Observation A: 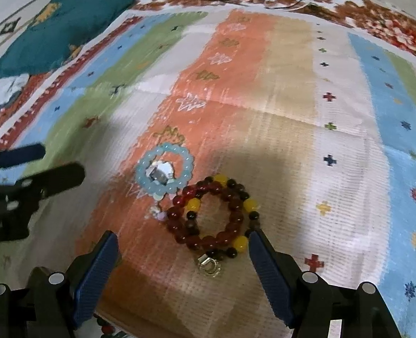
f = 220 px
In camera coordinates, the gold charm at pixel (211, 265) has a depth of 179 mm.
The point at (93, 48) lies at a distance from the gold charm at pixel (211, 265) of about 616 mm.
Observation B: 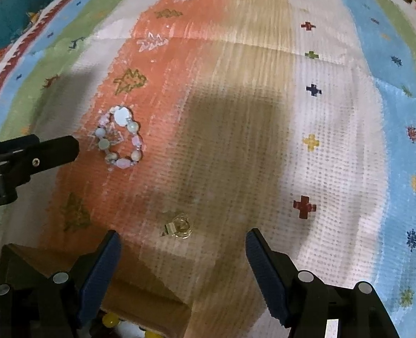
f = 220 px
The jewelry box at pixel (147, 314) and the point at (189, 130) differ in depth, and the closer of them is the jewelry box at pixel (147, 314).
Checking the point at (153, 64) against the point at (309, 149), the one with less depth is the point at (309, 149).
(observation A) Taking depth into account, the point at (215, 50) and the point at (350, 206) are 345 mm apart.
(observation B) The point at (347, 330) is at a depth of 55 mm.
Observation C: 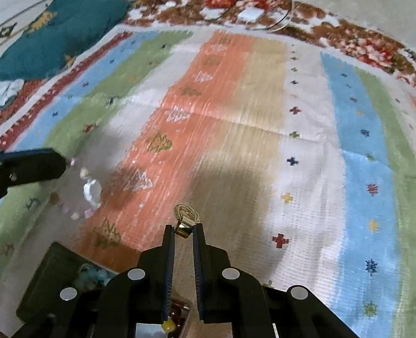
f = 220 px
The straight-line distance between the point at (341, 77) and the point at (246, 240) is 484 mm.
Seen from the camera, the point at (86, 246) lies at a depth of 220 mm.
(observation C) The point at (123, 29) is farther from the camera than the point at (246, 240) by 424 mm.
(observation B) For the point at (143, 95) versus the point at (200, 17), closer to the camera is the point at (143, 95).
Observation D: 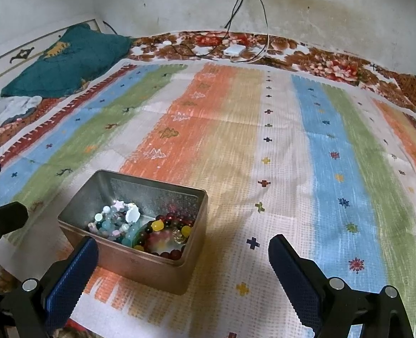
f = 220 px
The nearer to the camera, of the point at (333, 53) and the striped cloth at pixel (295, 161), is the striped cloth at pixel (295, 161).
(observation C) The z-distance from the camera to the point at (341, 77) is 448 mm.
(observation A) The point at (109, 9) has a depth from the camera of 570 mm.
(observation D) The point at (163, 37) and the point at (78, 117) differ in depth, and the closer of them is the point at (78, 117).
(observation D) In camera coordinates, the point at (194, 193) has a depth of 231 mm.
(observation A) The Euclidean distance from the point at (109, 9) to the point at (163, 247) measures 804 mm.
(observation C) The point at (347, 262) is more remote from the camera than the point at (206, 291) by 133 mm.
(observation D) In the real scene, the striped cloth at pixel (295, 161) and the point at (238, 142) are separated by 110 mm, point to point.
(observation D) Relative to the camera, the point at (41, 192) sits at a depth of 294 mm.
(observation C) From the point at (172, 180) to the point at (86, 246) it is 137 mm.
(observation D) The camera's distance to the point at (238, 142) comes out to 404 mm.
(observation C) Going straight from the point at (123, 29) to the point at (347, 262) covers 901 mm.
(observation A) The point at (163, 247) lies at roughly 192 mm from the camera.
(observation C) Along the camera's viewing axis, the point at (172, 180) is 277 mm out.
